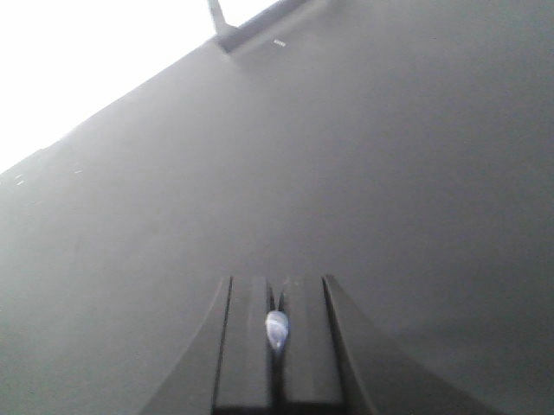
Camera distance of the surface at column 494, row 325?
Approx. 21.7 centimeters.
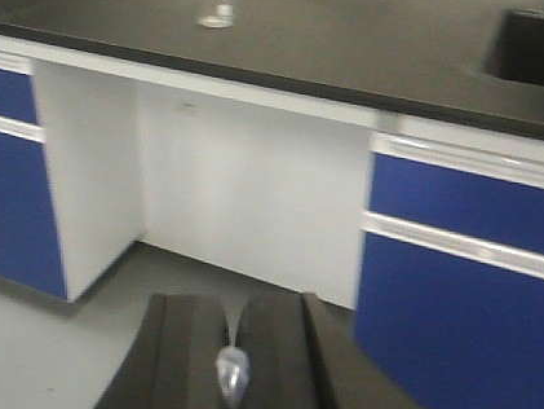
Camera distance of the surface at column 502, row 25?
Approx. 122.0 centimeters.
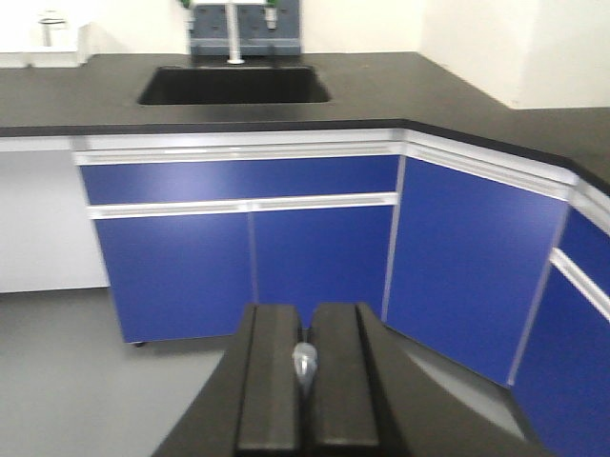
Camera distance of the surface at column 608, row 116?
Approx. 112.7 centimeters.
